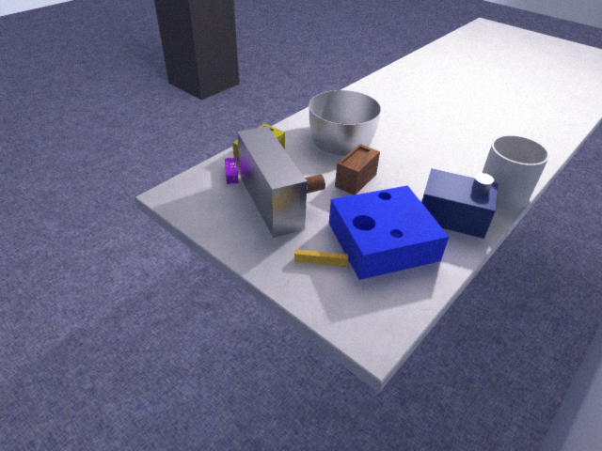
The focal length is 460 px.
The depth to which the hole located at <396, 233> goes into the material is 0.9 centimetres.
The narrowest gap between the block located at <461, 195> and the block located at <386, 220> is 0.9 centimetres.
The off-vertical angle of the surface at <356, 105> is 6°.
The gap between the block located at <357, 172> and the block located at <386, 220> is 6.4 centimetres.
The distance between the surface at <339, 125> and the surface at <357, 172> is 13.8 centimetres.
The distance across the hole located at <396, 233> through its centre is 2.1 centimetres.
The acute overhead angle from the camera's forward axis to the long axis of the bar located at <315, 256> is 85°.
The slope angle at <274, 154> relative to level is 0°.
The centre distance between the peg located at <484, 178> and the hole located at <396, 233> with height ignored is 20.5 centimetres.
